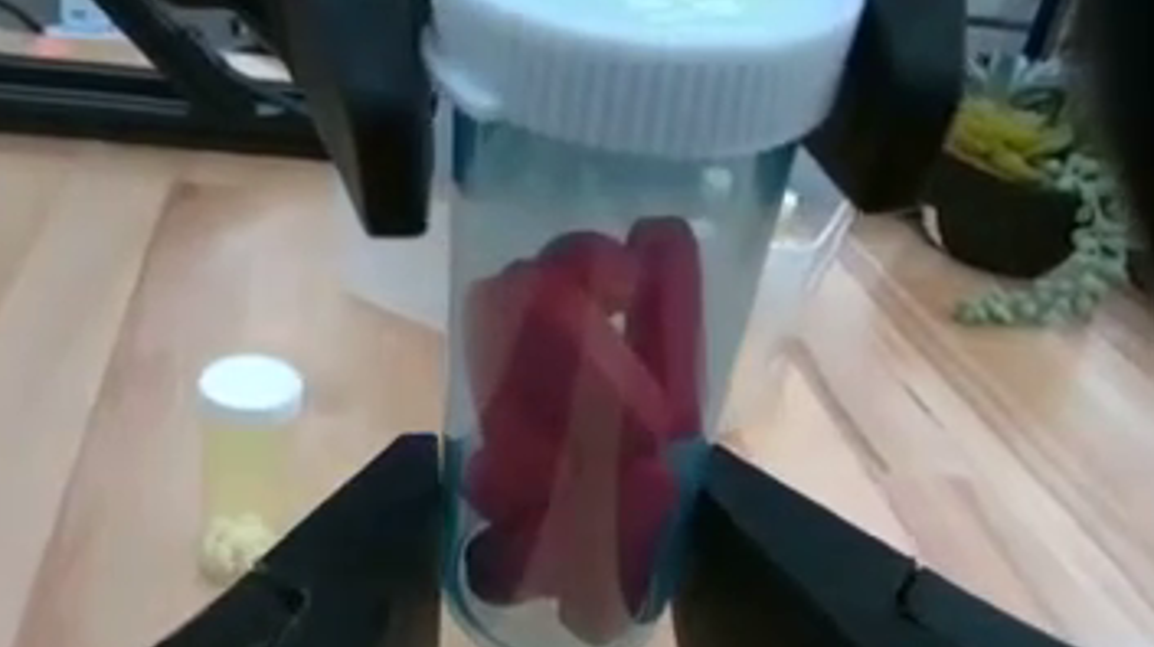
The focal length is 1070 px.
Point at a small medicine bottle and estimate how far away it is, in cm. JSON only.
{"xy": [250, 387], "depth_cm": 27.6}
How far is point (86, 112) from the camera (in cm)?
55.6
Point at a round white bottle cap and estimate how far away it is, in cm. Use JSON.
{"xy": [648, 11], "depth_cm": 6.8}
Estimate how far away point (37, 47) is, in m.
0.63
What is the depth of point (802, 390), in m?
0.44
